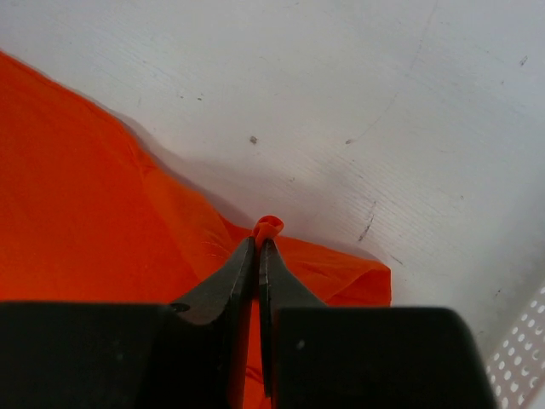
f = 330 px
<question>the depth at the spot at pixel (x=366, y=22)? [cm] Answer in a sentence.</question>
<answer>The camera is separated from the spot at pixel (x=366, y=22) by 24.7 cm.</answer>
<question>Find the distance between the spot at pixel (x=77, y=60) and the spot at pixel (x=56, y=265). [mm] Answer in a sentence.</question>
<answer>The Euclidean distance from the spot at pixel (x=77, y=60) to the spot at pixel (x=56, y=265) measures 180 mm.</answer>
